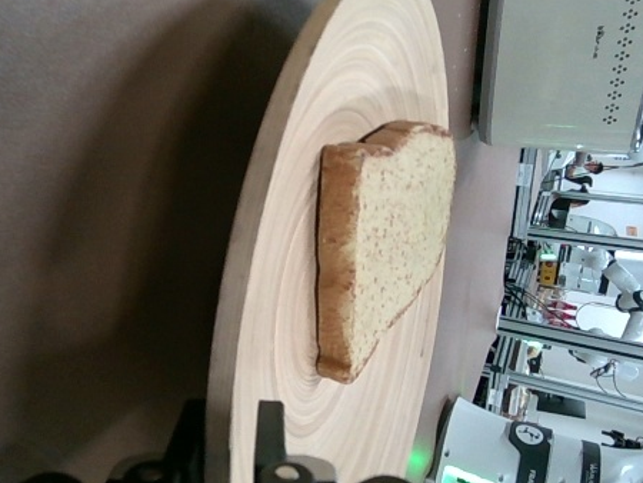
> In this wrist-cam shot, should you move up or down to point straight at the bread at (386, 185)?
Up.
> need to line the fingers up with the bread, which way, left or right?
Right.
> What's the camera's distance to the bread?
9.8 inches.
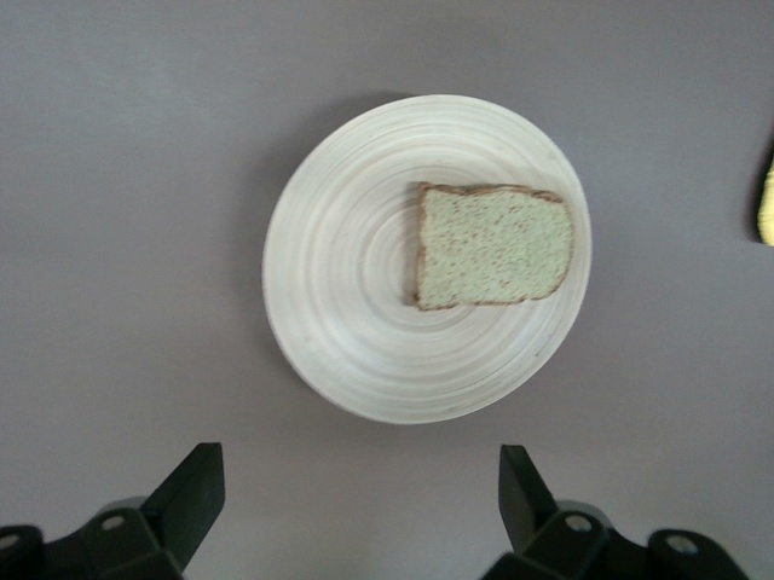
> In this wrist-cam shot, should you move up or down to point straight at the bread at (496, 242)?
Up.
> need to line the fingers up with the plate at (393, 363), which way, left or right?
Right.
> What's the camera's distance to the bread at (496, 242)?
16.8 inches.
